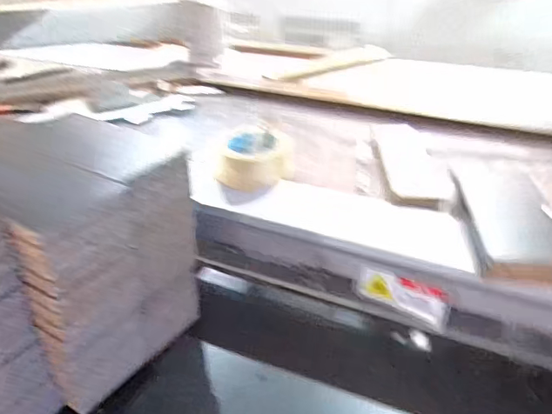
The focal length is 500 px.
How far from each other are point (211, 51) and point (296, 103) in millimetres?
370

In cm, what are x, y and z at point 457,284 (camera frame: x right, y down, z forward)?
(18.8, 8.1, 52.1)

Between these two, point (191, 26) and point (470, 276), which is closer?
point (470, 276)

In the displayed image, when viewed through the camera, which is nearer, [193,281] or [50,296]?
[50,296]

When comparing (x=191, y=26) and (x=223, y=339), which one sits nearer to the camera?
(x=223, y=339)

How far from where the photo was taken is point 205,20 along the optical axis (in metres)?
1.255

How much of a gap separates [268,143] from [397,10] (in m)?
2.010

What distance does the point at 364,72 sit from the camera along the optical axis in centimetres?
112.5

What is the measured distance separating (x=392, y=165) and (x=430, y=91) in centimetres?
44.4

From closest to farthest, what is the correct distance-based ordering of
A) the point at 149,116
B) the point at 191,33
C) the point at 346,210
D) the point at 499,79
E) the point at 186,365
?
1. the point at 186,365
2. the point at 346,210
3. the point at 149,116
4. the point at 499,79
5. the point at 191,33

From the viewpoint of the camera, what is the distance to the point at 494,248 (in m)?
0.508

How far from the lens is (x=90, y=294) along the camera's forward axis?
43.3cm

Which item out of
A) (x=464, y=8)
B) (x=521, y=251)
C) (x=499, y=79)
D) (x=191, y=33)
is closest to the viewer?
(x=521, y=251)

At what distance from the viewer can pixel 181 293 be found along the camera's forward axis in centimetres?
58.8

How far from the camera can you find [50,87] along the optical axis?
1125mm

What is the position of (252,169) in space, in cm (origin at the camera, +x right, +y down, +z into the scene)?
(-3.3, -5.2, 68.7)

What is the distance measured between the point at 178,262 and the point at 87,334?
0.434 feet

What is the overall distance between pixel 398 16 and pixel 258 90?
1655 mm

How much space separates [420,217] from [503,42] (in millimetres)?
2140

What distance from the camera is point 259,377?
0.538 m

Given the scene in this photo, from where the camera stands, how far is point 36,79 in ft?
3.640

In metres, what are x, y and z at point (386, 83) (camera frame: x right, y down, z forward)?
(0.242, -0.270, 1.105)

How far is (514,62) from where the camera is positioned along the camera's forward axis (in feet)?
7.924
